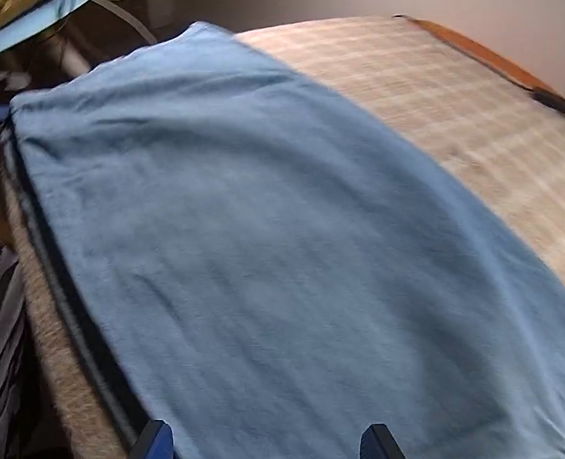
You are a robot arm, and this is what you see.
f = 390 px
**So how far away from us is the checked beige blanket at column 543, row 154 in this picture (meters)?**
0.268 meters

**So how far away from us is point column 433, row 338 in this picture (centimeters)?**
15.1 centimeters

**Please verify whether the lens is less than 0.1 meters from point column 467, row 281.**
no

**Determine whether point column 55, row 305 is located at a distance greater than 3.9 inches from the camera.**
yes

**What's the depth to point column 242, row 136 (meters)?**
0.237 meters

